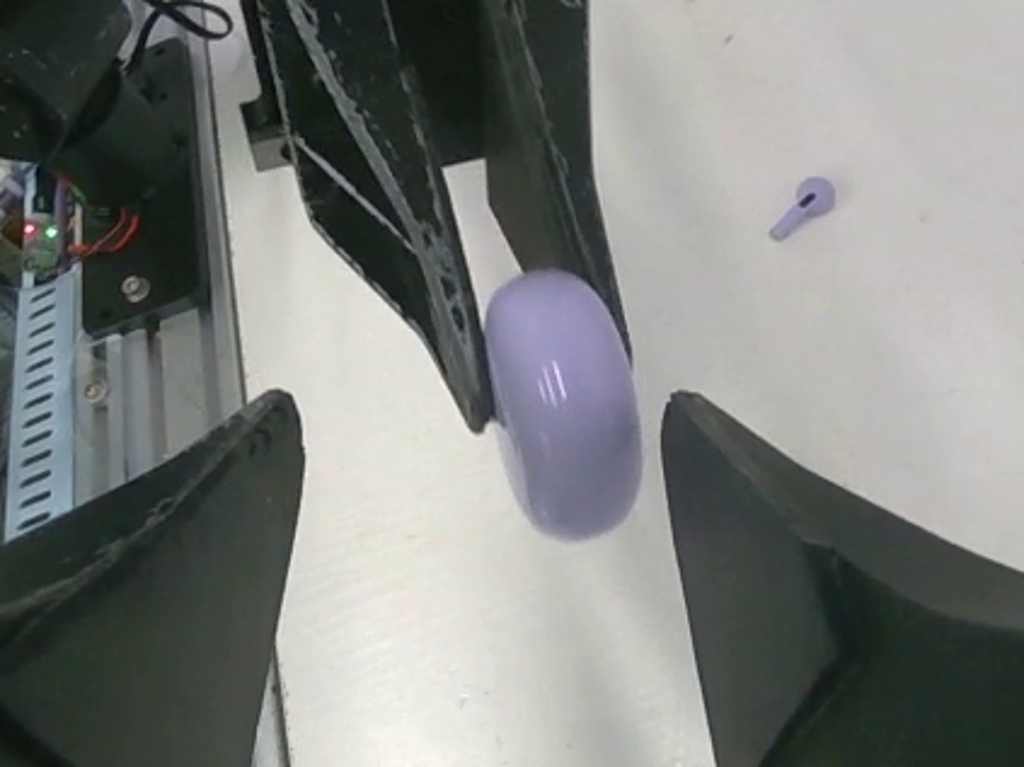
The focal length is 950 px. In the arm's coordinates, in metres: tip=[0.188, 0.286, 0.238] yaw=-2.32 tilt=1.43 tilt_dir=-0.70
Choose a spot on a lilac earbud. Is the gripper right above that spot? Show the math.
Lilac earbud: pixel (814, 197)
Going straight down, the gripper lands at: (501, 434)
Error right in the image ~ 0.079 m
Error up in the image ~ 0.178 m
Image right, in the arm's axes = (cos(yaw), sin(yaw)) = (cos(-2.32), sin(-2.32)) = (-0.681, -0.732)
Image up, in the arm's axes = (-sin(yaw), cos(yaw)) = (0.732, -0.681)
Move = error right * image right + error up * image up = 0.079 * (-0.681, -0.732) + 0.178 * (0.732, -0.681) = (0.076, -0.179) m
Goal = tip + move = (0.188, 0.286) + (0.076, -0.179) = (0.264, 0.107) m
Distance to move = sqrt(0.076**2 + (-0.179)**2) = 0.194 m
Lined up (within 0.02 m)? 0.194 >= 0.02, so no
